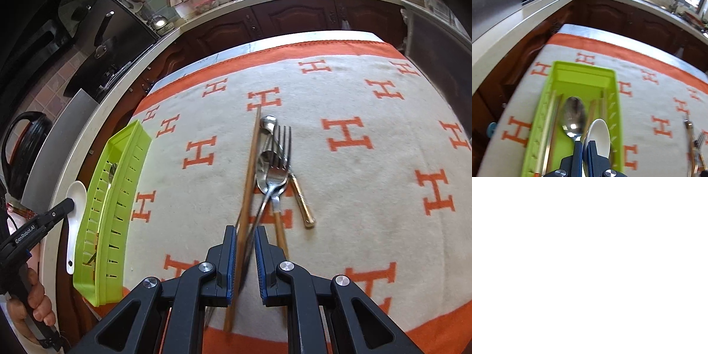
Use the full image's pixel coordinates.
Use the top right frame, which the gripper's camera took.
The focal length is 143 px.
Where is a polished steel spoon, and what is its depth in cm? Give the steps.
Pixel: (573, 116)
Edges: (572, 138), (574, 96)
Span in the image = sqrt((574 - 572)^2 + (138 - 96)^2) = 42 px
Real span ≈ 6.6 cm
Distance = focal length * real span / span in the image = 143 * 6.6 / 42 = 22.5 cm
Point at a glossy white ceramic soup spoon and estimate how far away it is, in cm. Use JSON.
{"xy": [598, 135], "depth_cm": 15.5}
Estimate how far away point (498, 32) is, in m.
0.205
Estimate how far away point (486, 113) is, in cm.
24.4
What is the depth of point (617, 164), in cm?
17.2
